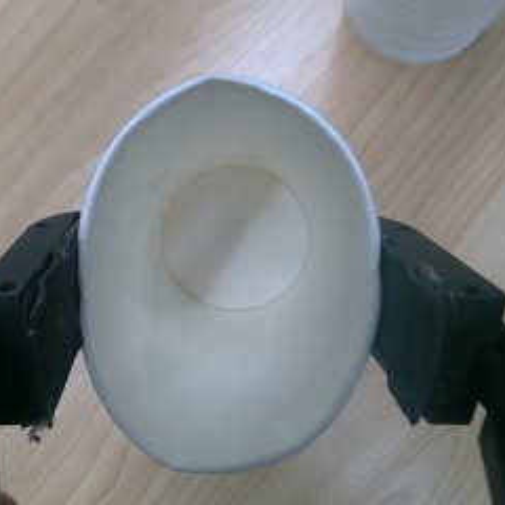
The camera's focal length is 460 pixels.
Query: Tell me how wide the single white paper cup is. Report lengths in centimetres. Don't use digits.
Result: Six centimetres
